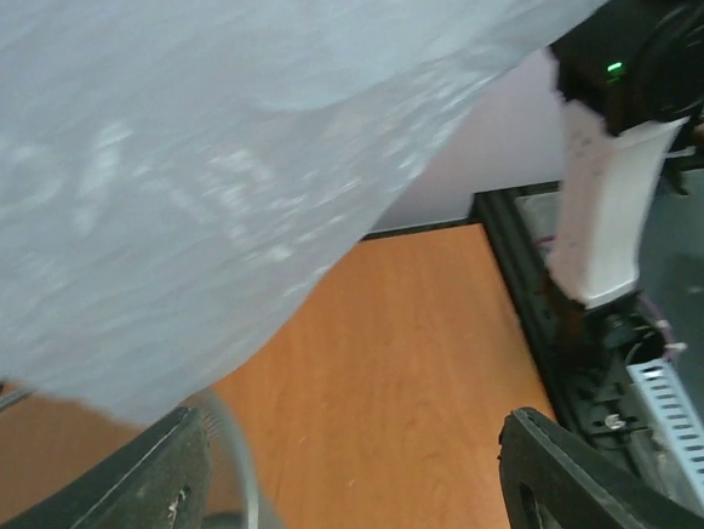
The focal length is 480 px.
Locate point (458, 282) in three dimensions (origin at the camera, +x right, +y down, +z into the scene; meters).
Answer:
(0.148, 0.025, 0.662)

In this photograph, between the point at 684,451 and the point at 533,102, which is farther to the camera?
the point at 533,102

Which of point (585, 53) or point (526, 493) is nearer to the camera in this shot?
point (526, 493)

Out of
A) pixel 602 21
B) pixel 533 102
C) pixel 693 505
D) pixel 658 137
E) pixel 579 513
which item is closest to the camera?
pixel 579 513

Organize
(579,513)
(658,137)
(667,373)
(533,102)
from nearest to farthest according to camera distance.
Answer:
(579,513) → (658,137) → (667,373) → (533,102)

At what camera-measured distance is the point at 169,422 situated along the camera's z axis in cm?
8.2

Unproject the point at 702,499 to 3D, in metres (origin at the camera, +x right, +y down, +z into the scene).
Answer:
(0.328, 0.220, 0.441)

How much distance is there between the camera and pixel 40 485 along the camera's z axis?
54.0 cm

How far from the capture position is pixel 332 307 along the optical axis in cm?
66.3

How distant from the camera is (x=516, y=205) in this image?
74.4 centimetres

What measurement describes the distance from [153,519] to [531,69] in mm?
697

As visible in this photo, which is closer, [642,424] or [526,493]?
[526,493]

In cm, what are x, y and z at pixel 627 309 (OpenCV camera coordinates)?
(25.8, 4.3, 44.2)

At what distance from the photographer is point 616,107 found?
27.7cm

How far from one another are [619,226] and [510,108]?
14.14 inches

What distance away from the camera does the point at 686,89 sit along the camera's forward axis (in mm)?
260

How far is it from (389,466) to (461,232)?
0.37m

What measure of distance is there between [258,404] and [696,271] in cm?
58.4

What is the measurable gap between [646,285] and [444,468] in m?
0.36

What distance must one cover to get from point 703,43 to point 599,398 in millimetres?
380

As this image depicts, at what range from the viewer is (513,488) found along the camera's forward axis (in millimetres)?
88

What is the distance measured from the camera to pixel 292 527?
1.554ft

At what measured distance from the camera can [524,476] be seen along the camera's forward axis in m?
0.08
